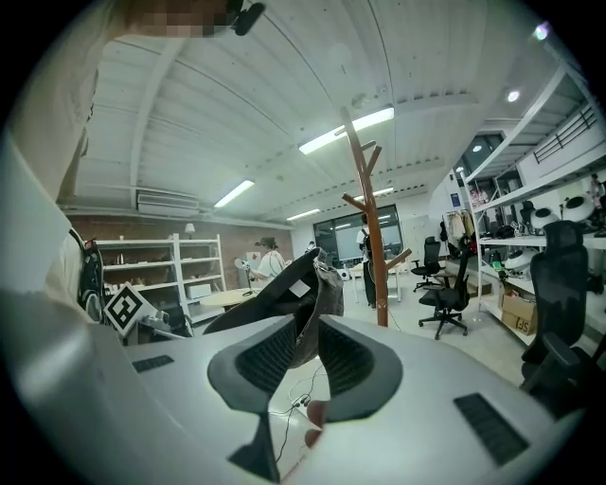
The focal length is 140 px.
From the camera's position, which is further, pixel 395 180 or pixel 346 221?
pixel 346 221

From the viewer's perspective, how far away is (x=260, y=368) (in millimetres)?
68

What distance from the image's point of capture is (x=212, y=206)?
337.7cm

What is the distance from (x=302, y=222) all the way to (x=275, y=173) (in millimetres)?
2803

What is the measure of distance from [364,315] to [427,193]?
4.581 meters

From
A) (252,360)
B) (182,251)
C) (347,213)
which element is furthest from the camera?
(347,213)

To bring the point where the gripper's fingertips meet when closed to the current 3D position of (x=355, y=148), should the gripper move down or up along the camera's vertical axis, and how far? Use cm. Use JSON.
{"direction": "up", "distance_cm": 36.4}

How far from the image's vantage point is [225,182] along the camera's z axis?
257.5cm

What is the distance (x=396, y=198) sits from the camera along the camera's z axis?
4443mm

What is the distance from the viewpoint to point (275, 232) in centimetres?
556.7

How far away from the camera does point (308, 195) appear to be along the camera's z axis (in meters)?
4.024

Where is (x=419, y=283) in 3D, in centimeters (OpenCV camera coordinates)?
(269.3, 90.8, 286.0)

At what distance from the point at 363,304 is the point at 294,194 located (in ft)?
10.633

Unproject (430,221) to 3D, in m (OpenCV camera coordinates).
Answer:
(3.919, -0.791, 3.715)

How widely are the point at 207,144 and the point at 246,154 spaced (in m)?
0.614

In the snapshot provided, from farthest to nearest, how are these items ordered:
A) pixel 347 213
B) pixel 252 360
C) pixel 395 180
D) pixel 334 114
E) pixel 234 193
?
pixel 347 213
pixel 395 180
pixel 234 193
pixel 334 114
pixel 252 360

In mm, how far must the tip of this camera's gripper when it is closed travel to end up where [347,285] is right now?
4800

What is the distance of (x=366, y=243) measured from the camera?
2.283 m

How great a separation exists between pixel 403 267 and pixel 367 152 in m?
3.773

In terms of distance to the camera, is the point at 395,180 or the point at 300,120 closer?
the point at 300,120

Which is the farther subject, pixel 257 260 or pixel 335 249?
pixel 335 249

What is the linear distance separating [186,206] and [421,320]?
473.6 cm

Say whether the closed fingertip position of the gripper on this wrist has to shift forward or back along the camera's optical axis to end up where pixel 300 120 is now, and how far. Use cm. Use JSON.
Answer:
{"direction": "forward", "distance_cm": 138.0}

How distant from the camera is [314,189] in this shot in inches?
146.62

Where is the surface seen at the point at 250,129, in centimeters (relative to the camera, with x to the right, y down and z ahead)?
(-74.2, -151.3, 147.9)

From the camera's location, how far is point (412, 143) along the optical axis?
6.349 feet

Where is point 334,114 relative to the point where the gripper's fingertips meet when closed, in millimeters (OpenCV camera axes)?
(349, -1721, 1308)
